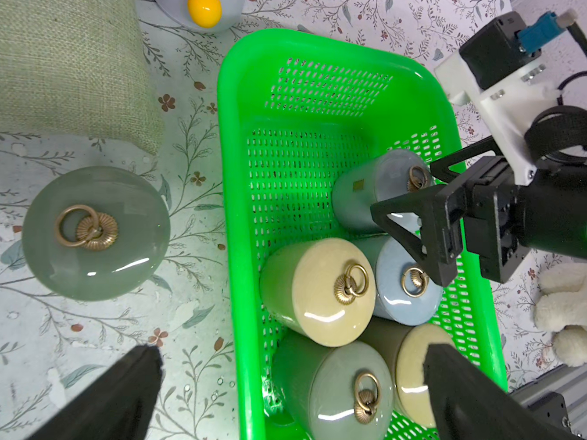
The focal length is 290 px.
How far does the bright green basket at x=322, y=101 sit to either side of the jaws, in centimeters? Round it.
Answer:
Centering the tool tip on the bright green basket at x=322, y=101 calls for a sideways translation of 2cm to the right.
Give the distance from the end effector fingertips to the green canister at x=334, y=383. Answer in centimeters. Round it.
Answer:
From the end effector fingertips to the green canister at x=334, y=383 it is 15cm.
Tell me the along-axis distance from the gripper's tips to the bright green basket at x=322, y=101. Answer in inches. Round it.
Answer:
The along-axis distance from the fingertips to the bright green basket at x=322, y=101 works out to 11in.
